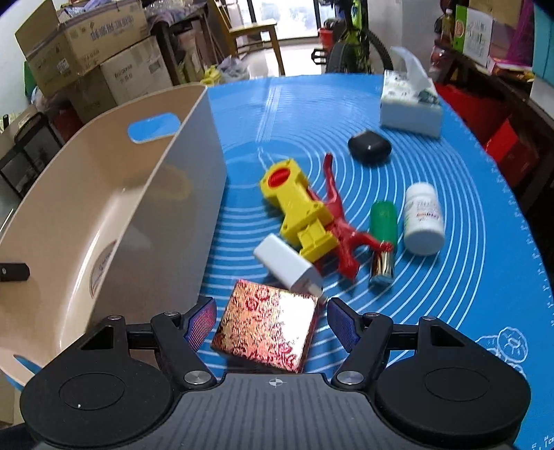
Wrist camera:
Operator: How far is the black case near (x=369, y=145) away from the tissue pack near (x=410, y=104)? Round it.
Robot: ~4 in
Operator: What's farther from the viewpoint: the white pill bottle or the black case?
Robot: the black case
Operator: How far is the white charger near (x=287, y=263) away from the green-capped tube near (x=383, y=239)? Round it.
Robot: ~3 in
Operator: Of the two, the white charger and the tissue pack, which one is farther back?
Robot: the tissue pack
